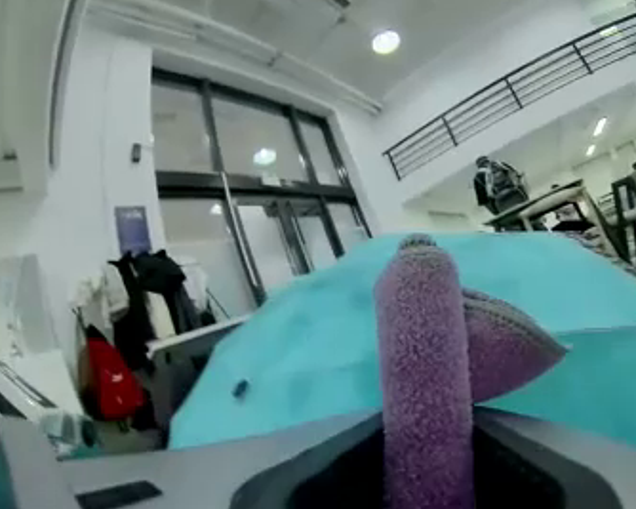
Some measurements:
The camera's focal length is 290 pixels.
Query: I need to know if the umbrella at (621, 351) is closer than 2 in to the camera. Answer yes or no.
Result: no
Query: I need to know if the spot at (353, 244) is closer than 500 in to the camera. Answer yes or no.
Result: yes
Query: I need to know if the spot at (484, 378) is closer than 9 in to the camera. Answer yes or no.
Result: yes
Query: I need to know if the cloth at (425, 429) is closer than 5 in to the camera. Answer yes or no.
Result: yes
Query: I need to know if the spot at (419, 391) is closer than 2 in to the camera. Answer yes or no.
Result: no
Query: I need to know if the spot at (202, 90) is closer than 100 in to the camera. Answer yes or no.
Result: no
